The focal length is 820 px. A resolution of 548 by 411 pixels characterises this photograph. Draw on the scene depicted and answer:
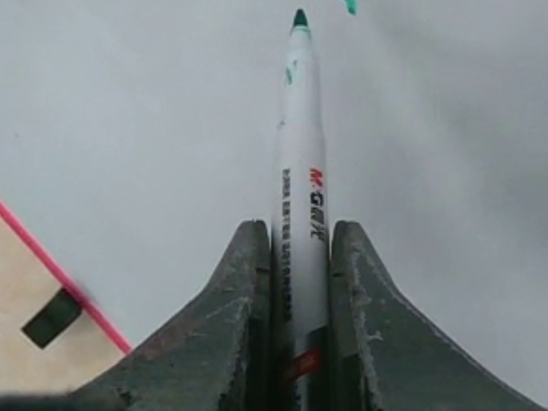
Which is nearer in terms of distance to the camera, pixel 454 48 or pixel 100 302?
pixel 454 48

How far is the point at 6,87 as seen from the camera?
0.297 m

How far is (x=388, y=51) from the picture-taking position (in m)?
0.196

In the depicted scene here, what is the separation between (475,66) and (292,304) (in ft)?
0.343

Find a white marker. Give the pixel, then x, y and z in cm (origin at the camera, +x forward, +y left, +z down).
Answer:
(300,138), at (14.8, -0.5, -1.2)

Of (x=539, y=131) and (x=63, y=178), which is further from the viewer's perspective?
(x=63, y=178)

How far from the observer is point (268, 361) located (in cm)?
8.4

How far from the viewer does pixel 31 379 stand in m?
0.382

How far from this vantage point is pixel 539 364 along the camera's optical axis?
0.225m

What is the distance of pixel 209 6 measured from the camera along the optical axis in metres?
0.221

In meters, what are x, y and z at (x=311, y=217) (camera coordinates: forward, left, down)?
(0.136, -0.007, 0.002)

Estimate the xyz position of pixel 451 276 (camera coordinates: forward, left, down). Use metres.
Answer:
(0.226, -0.049, 0.019)

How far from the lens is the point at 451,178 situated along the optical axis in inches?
8.12

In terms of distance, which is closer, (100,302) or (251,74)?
(251,74)

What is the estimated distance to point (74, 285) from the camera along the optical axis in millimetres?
349

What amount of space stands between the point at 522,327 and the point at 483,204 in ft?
0.130

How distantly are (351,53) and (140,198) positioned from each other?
0.115 metres

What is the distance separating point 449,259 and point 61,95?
143 mm
